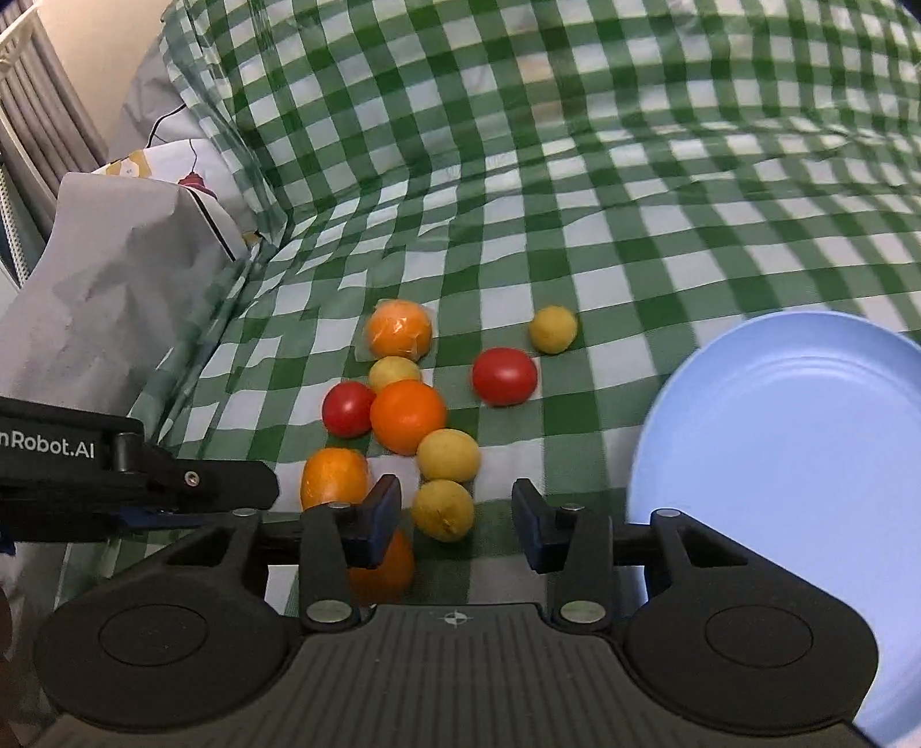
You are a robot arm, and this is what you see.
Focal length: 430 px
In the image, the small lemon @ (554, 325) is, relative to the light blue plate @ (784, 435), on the left.
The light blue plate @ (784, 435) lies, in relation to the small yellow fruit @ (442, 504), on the right side of it in the image.
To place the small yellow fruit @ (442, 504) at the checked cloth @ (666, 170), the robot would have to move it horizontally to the right in the image.
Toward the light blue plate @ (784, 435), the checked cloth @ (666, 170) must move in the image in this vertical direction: down.
